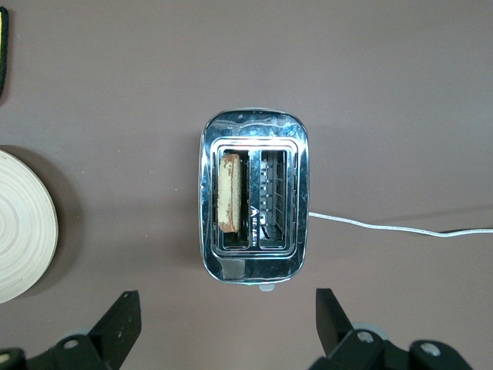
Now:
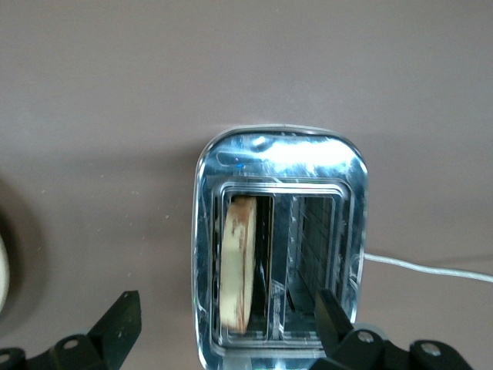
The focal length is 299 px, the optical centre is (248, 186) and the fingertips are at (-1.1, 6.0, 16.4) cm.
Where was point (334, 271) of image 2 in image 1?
[290, 199]
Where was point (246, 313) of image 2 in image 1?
[235, 218]
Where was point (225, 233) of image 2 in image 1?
[220, 167]
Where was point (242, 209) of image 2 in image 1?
[230, 155]
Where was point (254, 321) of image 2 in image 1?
[241, 241]
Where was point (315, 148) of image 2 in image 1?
[273, 119]
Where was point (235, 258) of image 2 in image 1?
[227, 179]
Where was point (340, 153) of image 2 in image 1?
[289, 122]
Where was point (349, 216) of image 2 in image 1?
[297, 163]
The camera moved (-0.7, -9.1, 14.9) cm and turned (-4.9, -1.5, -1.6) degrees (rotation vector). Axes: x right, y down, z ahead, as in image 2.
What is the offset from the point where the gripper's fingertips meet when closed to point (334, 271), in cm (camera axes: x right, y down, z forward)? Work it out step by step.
In image 1: (290, 199)
Lens distortion: small
Corrected for the turn = (290, 199) rotated by (4.9, 1.5, 1.6) degrees = (298, 175)
Shift in y = 175 - 271 = -96 px
Pixels from centre = 175 - 186 = -11 px
Depth = (focal length × move down - pixels from centre × move ahead) / shift = (299 × (-9.1) - (-11) × 14.9) / (-96) = (-2720.9 - (-163.9)) / (-96) = -2557 / (-96) = 26.6 cm
Right of the camera ≈ 7.8 cm
Down from the camera ≈ 7.7 cm
From the fingertips = (right, down, depth) - fingertips = (7.8, 7.7, 26.6) - (-1.1, 6.0, 16.4) = (8.9, 1.7, 10.2) cm
Between the fingers? no
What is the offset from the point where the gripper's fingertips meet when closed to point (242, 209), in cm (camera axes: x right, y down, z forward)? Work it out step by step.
In image 1: (230, 155)
Lens distortion: small
Corrected for the turn = (230, 155) rotated by (4.9, 1.5, 1.6) degrees = (239, 129)
Shift in y = 129 - 209 = -80 px
Pixels from centre = 129 - 186 = -57 px
Depth = (focal length × move down - pixels from centre × move ahead) / shift = (299 × (-9.1) - (-57) × 14.9) / (-80) = (-2720.9 - (-849.3)) / (-80) = -1871.6 / (-80) = 23.4 cm
Right of the camera = (x - centre x) × depth / focal length = (242 - 248) × 23.4 / 299 = -0.5 cm
Down from the camera = (y - centre y) × depth / focal length = (209 - 186) × 23.4 / 299 = 1.8 cm
From the fingertips = (right, down, depth) - fingertips = (-0.5, 1.8, 23.4) - (-1.1, 6.0, 16.4) = (0.6, -4.2, 7.0) cm
Between the fingers? no
